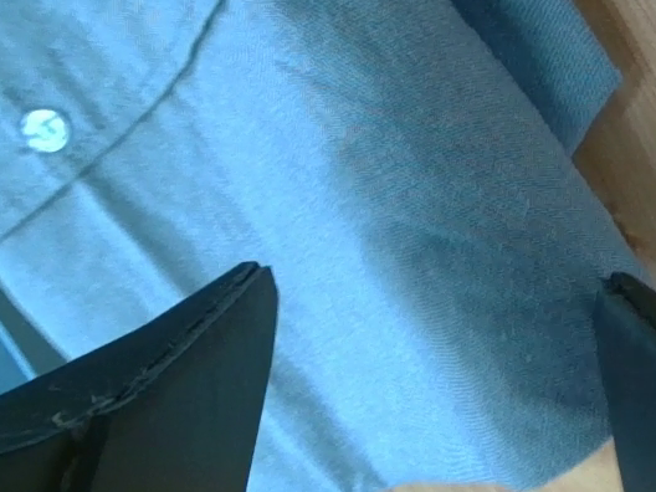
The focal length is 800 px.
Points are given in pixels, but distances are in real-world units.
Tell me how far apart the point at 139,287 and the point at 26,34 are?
0.239ft

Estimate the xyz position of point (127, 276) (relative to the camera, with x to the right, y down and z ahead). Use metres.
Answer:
(-0.054, 0.008, 0.233)

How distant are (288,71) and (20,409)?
89mm

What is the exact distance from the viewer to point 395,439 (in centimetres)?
18.6

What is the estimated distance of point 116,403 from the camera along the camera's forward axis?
9.0cm

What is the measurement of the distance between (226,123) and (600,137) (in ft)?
0.273

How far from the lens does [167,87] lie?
0.640 ft

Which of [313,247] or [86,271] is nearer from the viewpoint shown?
[313,247]

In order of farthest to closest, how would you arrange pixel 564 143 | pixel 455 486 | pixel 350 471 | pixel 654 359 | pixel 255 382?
pixel 455 486 > pixel 350 471 > pixel 564 143 > pixel 255 382 > pixel 654 359

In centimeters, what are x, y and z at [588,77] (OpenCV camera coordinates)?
(5.3, -3.4, 15.7)

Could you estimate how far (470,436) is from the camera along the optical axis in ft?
0.528

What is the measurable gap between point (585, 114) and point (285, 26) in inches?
2.51

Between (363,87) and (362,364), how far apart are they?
0.065 meters

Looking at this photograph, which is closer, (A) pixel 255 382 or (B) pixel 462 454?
(A) pixel 255 382

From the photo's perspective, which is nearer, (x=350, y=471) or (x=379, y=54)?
(x=379, y=54)

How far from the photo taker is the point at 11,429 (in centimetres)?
8.2

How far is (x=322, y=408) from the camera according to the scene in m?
0.211

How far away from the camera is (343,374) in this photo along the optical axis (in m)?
0.191

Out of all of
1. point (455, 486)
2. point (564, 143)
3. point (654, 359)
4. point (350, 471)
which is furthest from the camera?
point (455, 486)

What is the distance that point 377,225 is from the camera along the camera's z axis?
0.155m

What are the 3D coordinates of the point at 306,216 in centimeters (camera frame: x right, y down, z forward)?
(-0.4, -0.6, 17.1)

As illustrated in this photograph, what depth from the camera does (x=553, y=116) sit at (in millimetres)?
163

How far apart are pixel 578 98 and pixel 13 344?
0.368 m
